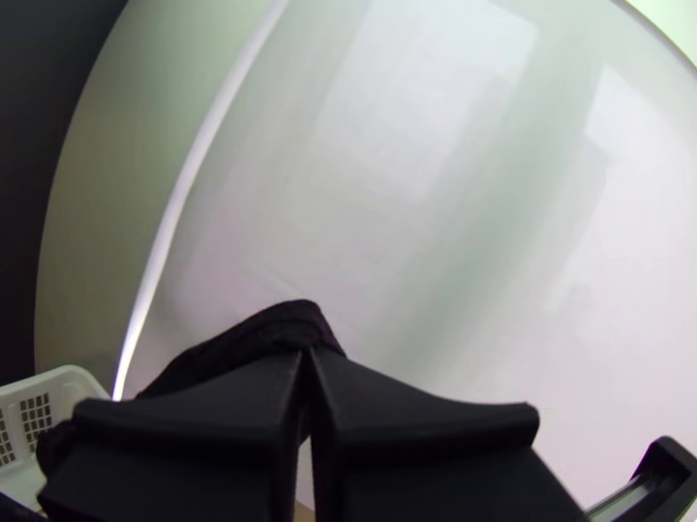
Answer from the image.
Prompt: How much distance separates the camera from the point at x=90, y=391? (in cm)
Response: 50.2

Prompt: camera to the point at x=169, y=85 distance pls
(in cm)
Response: 56.9

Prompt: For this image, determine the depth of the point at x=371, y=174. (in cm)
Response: 51.3

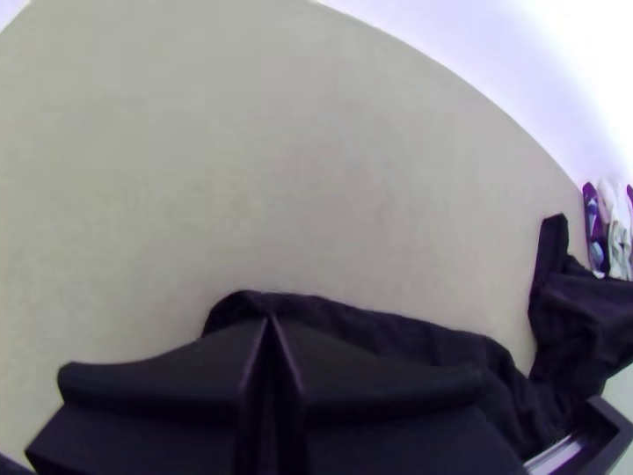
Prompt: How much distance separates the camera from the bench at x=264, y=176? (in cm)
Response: 16.5

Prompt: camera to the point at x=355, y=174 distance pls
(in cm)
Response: 19.2

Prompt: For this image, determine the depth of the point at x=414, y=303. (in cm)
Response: 18.5

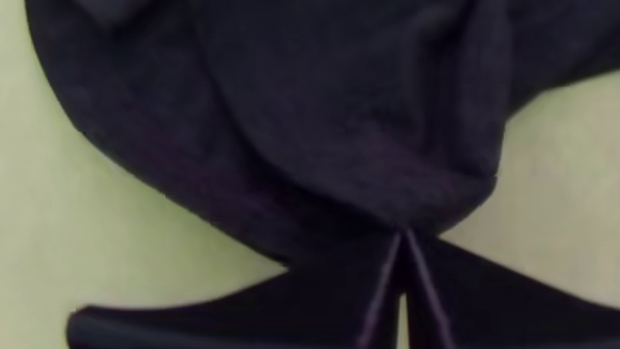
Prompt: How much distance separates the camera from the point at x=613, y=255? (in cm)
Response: 20.1

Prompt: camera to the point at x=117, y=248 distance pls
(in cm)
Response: 18.6

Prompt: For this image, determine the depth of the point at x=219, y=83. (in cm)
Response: 18.4

